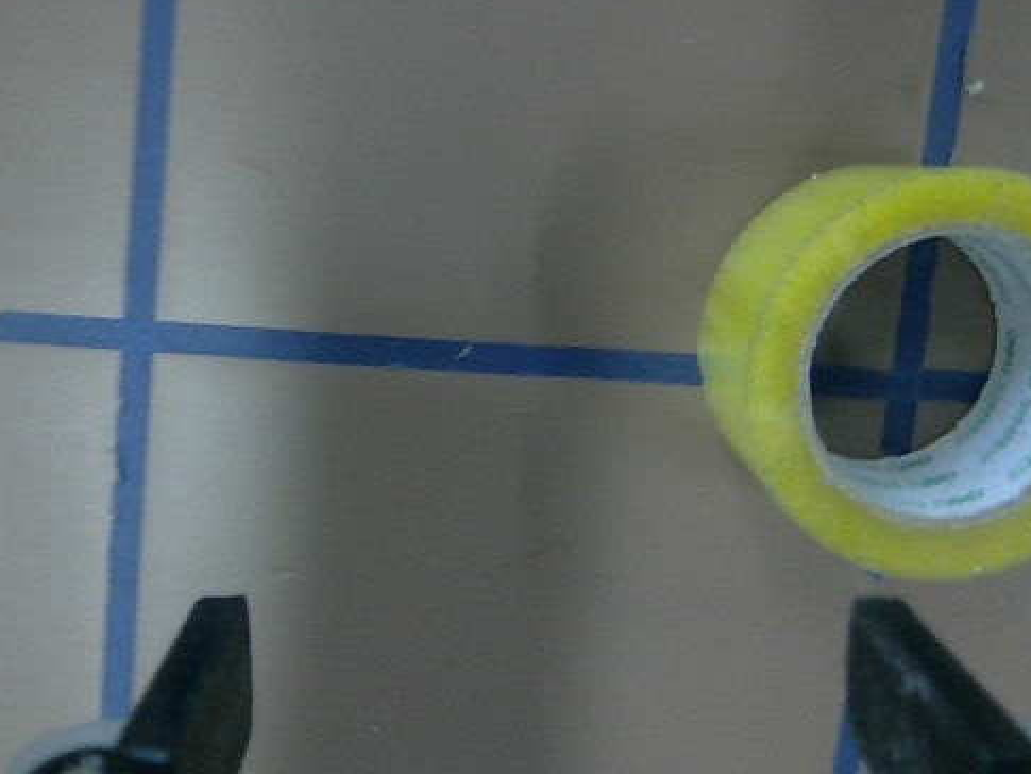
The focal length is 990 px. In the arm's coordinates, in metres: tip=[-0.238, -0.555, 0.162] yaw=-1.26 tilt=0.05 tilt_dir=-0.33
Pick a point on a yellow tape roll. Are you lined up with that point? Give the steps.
Yellow tape roll: pixel (1019, 475)
Where the gripper would land: (494, 413)
Offset right in the picture: about 0.146 m
Offset up in the picture: about -0.012 m
Picture right, in the arm's axes = (cos(yaw), sin(yaw)) = (cos(-1.26), sin(-1.26)) = (0.306, -0.952)
Picture up, in the arm's axes = (-sin(yaw), cos(yaw)) = (0.952, 0.306)
Move = offset right * picture right + offset up * picture up = 0.146 * (0.306, -0.952) + (-0.012) * (0.952, 0.306) = (0.033, -0.143) m
Goal = tip + move = (-0.238, -0.555) + (0.033, -0.143) = (-0.205, -0.698) m
Length of the move = sqrt(0.033^2 + (-0.143)^2) = 0.147 m
Lined up (within 0.02 m)? 0.147 >= 0.02, so no
